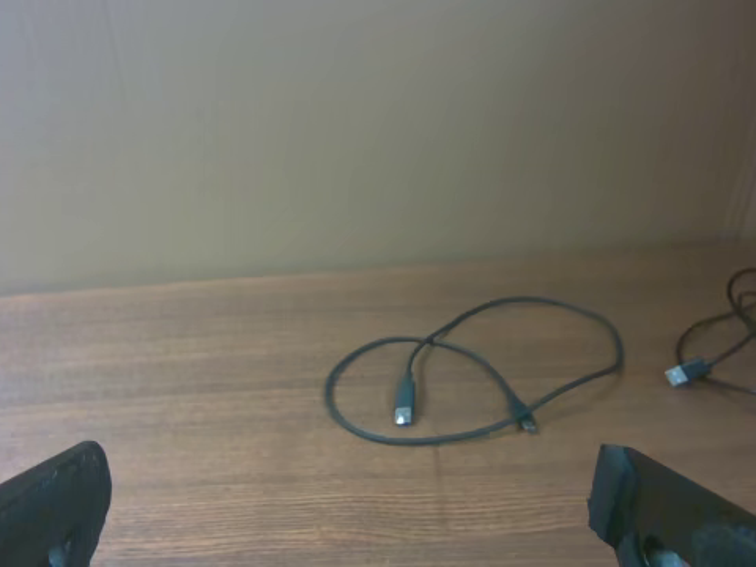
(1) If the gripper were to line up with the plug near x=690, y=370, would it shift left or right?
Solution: Right
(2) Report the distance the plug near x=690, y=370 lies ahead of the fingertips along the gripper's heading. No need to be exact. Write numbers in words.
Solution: Twenty-six centimetres
